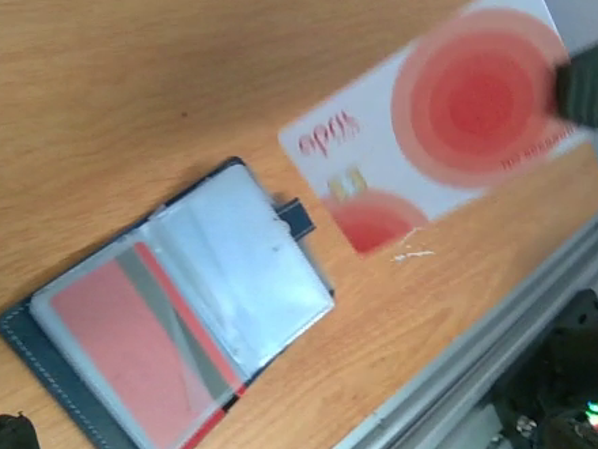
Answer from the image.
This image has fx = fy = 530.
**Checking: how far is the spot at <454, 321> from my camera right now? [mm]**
394 mm

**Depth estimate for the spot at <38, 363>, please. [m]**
0.217 m

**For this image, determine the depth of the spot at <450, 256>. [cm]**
41.2 cm

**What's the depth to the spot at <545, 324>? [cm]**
45.8 cm

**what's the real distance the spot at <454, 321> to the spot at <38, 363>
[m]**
0.287 m

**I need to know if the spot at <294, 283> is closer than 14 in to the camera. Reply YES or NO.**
YES

